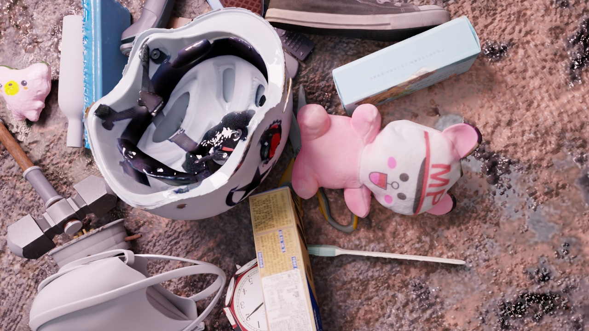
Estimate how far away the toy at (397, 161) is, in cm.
51.9
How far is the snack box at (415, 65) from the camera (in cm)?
53.7
